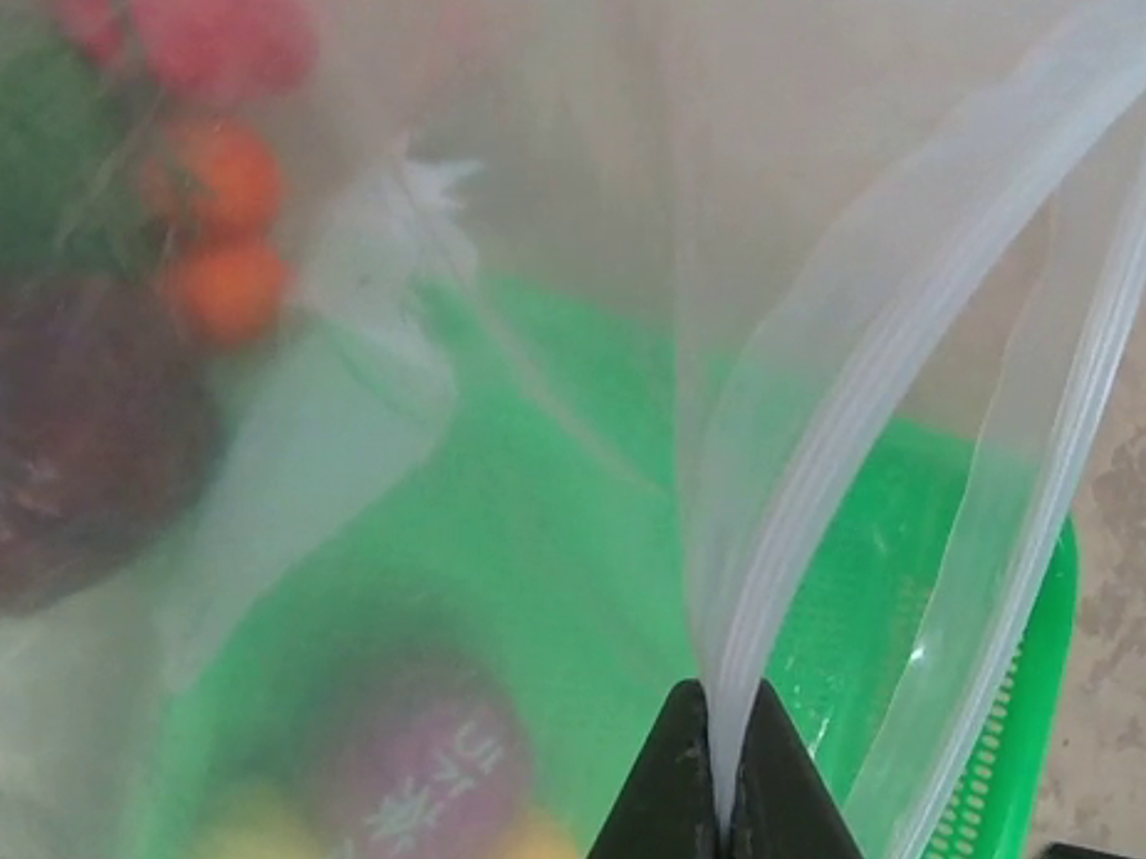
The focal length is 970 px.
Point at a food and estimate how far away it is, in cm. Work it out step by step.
Position in the image: (68, 412)
Opposite edges: (71, 278), (71, 592)
Size in pixels = 592 - 278 = 314 px
Actual size ≈ 9.7 cm
Depth = focal length · actual size / size in pixels = 970 · 9.7 / 314 = 30.0 cm
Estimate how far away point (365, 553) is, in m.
0.351
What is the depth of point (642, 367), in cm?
40.5
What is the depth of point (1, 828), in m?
0.293
